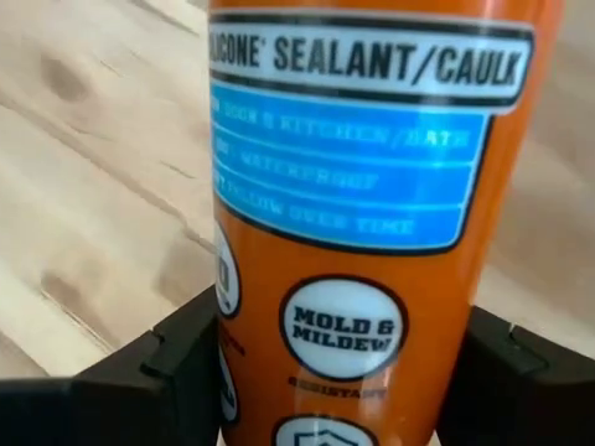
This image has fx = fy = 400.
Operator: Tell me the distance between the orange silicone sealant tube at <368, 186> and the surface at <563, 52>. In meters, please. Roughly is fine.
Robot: Approximately 0.14 meters
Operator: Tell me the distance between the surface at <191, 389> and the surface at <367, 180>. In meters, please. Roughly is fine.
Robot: Approximately 0.04 meters
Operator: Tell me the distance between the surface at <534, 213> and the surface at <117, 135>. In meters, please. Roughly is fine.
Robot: Approximately 0.20 meters
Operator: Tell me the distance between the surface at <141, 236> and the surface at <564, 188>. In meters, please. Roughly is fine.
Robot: Approximately 0.19 meters
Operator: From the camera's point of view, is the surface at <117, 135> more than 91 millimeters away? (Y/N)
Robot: Y
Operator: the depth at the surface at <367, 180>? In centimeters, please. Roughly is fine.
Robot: Approximately 5 centimeters
